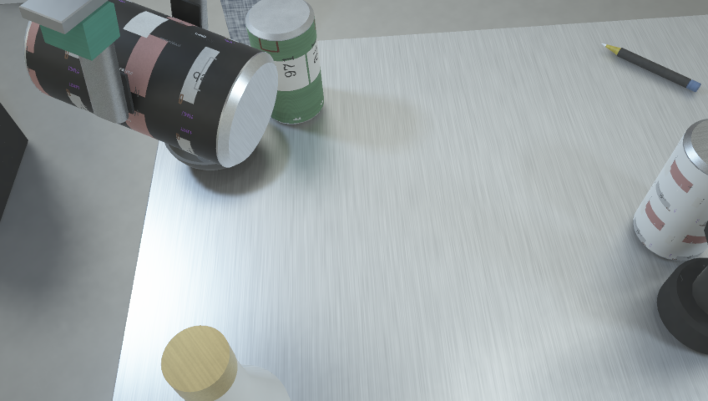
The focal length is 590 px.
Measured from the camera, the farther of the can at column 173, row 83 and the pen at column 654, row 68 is the pen.
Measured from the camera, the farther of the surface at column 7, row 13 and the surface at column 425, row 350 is the surface at column 7, row 13.
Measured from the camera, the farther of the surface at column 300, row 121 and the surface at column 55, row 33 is the surface at column 300, row 121.
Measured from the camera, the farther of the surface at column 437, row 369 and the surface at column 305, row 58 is the surface at column 305, row 58.
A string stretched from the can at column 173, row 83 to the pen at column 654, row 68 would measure 56.7 cm.
